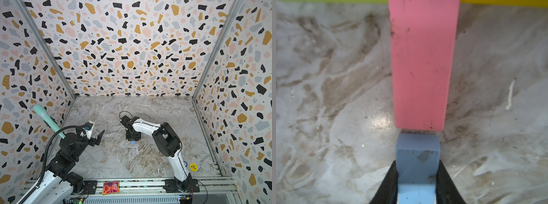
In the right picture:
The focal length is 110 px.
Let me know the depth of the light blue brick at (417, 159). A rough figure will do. 7 centimetres
